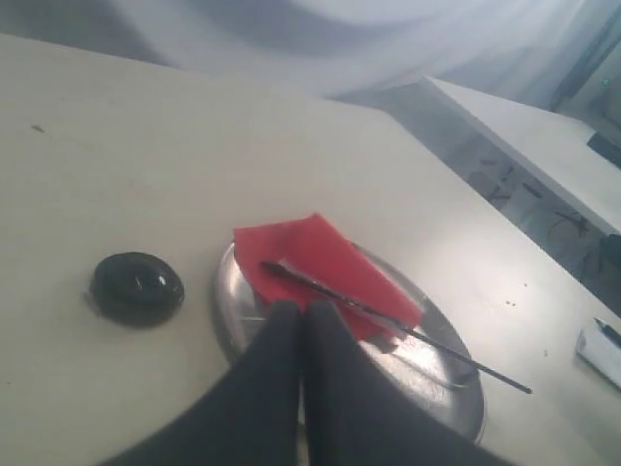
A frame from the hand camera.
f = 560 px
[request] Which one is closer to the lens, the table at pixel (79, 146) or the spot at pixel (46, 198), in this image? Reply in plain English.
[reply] Of the table at pixel (79, 146) and the spot at pixel (46, 198), the one in front from the camera's view is the spot at pixel (46, 198).
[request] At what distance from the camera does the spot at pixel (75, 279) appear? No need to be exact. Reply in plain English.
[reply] From the viewpoint of this photo, the spot at pixel (75, 279) is 41cm away.
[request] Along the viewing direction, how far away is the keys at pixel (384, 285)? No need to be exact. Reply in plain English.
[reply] This photo doesn't show any keys.
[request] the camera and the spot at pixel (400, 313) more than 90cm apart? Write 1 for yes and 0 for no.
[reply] 0
